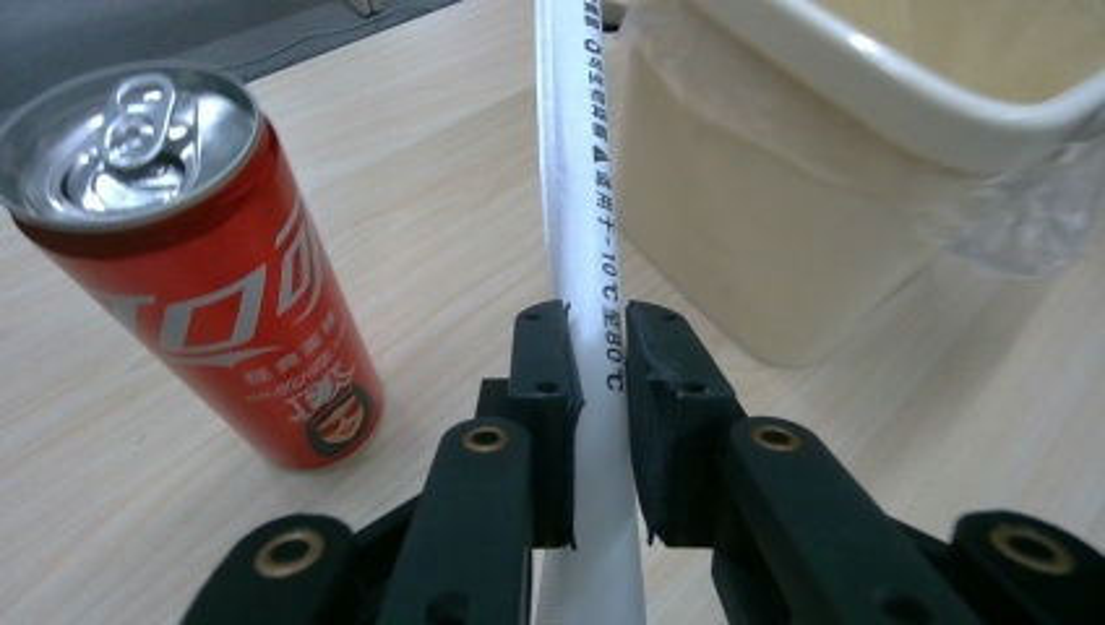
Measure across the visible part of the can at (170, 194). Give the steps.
Actual size ≈ 13.5 cm
Edge pixels: (57, 88), (379, 389)
Apparent size = √((379 − 57)² + (389 − 88)²) = 441 px
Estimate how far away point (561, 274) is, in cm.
12.0
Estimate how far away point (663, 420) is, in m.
0.081
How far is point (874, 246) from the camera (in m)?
0.191
